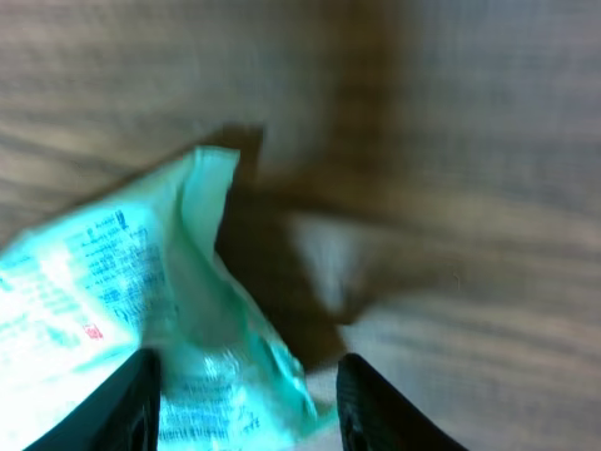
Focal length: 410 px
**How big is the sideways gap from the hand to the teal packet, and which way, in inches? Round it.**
3 inches left

